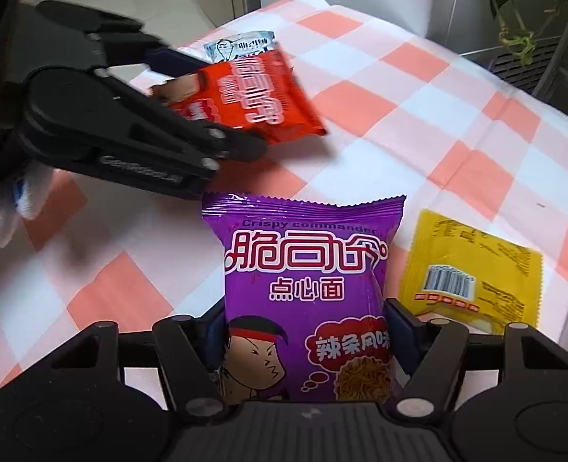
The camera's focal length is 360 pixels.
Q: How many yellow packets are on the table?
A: One.
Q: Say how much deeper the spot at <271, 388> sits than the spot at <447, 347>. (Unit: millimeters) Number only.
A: 31
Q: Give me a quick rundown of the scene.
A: Several snack packets are on a table with a pale orange and white checkered cloth, including a purple one with Chinese text and a yellow one with a barcode. A red packet is by another black gripper at the upper left. Black gripper fingers at the bottom are on either side of the purple packet.
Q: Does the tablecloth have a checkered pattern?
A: Yes, it's checkered.
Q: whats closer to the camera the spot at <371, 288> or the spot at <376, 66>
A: spot at <371, 288>
